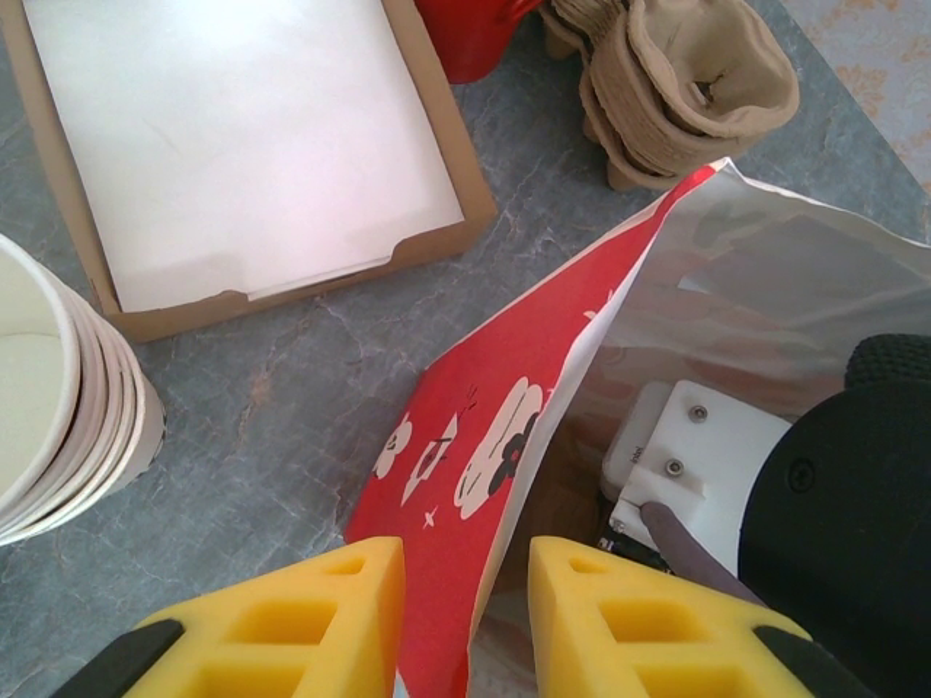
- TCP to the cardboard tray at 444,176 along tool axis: 303 mm
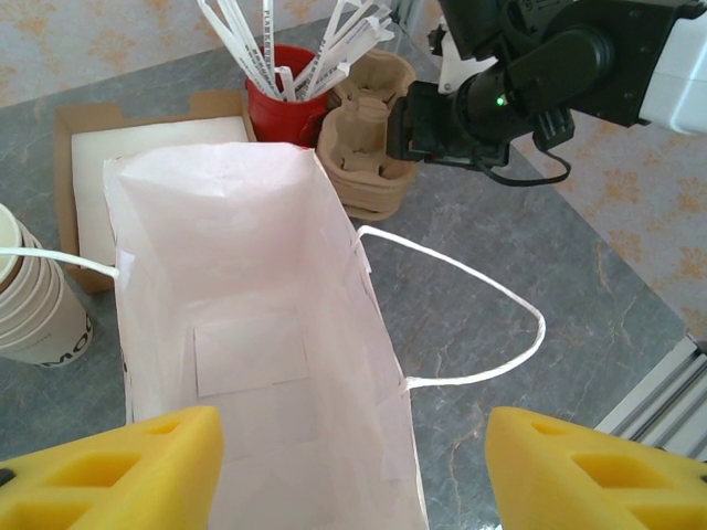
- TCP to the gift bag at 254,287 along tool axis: 281 mm
